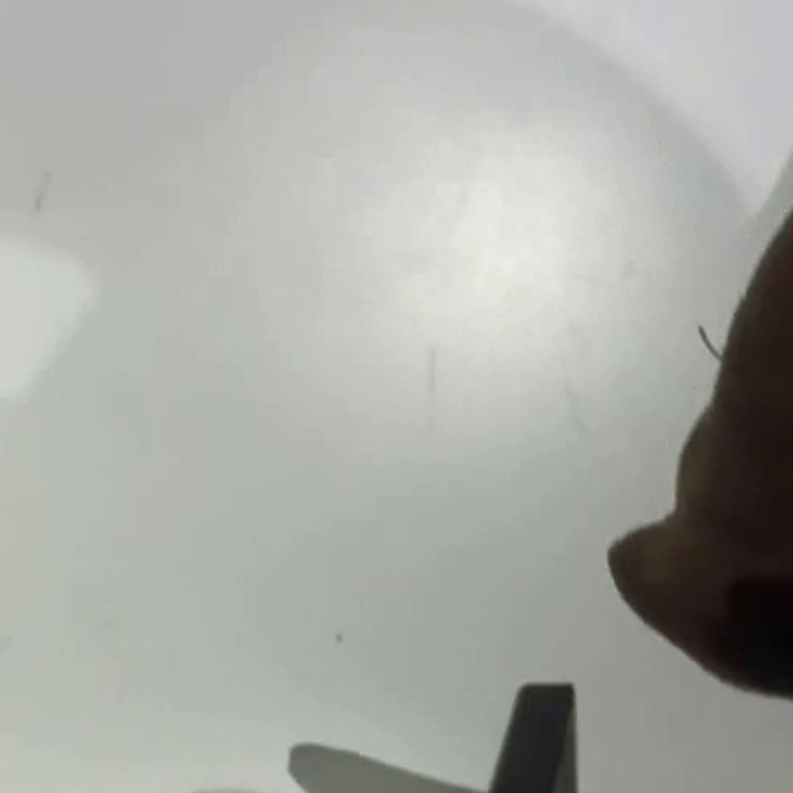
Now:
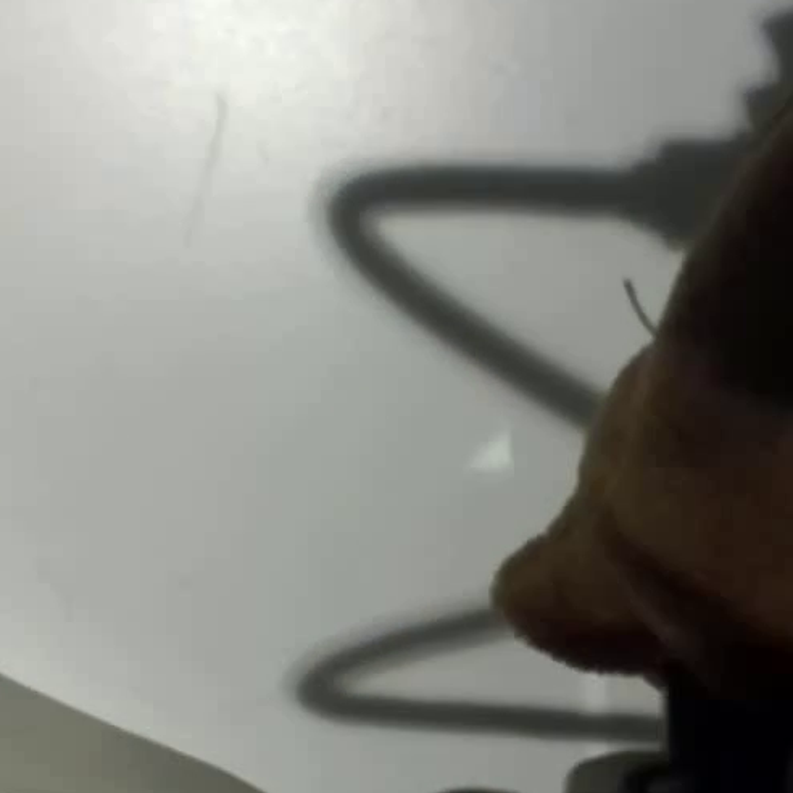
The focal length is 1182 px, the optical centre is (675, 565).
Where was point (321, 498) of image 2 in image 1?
[544, 592]
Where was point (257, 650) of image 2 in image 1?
hidden
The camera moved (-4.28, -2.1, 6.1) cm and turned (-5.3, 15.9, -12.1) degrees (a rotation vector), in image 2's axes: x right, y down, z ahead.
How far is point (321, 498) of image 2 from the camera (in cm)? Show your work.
Match in image 1: (544, 592)
Lens distortion: small
Corrected for the turn = (544, 592) rotated by (5.3, -15.9, 12.1) degrees = (202, 414)
Shift in x = 202 - 321 = -119 px
Pixels from centre = 202 - 675 = -473 px
Depth = (focal length · move right - pixels from centre · move ahead) / shift = (1182 · (-4.28) - (-473) · 6.1) / (-119) = (-5058.96 - (-2885.3)) / (-119) = -2173.66 / (-119) = 18.3 cm
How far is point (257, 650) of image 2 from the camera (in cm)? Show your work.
Match in image 1: hidden, so can't triangulate
Depth by eye ≈ 19.5 cm
